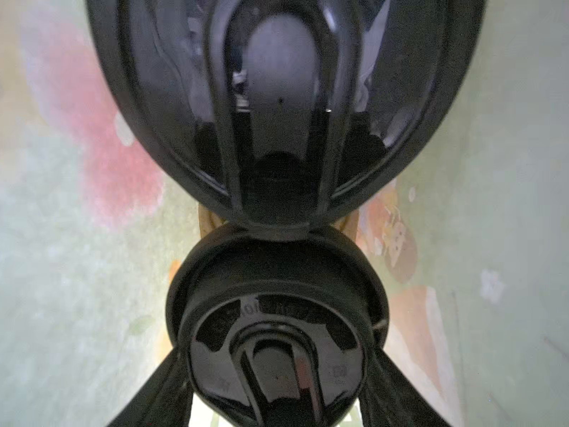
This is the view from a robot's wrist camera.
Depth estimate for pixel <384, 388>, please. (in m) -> 0.081 meters
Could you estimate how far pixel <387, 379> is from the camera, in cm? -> 8.0 centimeters
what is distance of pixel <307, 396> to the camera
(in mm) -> 89 millimeters
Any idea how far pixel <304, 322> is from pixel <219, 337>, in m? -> 0.028 meters
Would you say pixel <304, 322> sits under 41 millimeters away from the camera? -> No
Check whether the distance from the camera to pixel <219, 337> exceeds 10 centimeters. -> No
